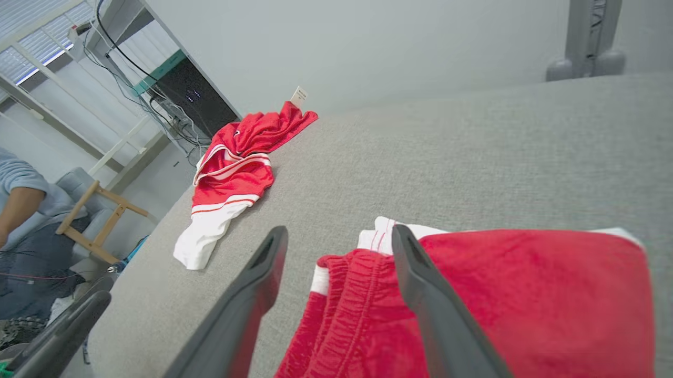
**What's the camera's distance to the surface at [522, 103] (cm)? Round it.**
25 cm

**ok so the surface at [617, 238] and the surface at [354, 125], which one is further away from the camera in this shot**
The surface at [354, 125]

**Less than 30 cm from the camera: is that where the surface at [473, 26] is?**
No

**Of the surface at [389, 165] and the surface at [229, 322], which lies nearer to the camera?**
The surface at [229, 322]

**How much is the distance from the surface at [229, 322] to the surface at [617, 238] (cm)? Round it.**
17 cm

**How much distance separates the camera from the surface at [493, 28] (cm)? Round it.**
44 cm

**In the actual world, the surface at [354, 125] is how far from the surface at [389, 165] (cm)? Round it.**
13 cm

